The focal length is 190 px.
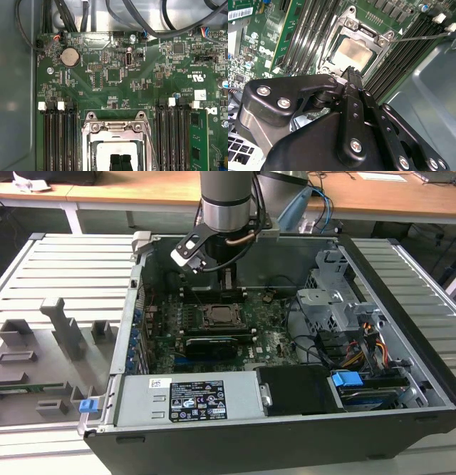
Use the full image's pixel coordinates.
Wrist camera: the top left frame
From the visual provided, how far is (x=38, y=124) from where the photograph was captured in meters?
0.20

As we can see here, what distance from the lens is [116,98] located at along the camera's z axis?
8.20 inches

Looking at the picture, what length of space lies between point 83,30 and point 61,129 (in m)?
0.12

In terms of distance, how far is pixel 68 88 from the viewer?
8.25 inches

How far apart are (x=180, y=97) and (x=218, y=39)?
0.275 ft

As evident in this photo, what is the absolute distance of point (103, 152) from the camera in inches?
7.70

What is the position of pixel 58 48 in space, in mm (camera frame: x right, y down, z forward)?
(-64, -43, 213)

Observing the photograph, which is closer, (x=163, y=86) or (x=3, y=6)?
(x=3, y=6)

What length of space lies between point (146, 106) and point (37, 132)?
12.4 centimetres

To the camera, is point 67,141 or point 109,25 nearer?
point 67,141

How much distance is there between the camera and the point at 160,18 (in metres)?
0.23

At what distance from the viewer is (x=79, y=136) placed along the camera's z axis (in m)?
0.20

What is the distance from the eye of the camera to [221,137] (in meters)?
0.20

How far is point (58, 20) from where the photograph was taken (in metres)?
0.23

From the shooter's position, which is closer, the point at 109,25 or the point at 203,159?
the point at 203,159

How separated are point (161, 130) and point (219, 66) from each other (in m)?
0.10

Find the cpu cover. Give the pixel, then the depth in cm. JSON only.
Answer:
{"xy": [116, 127], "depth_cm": 20.0}

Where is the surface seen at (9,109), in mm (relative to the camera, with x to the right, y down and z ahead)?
(-92, 21, 160)
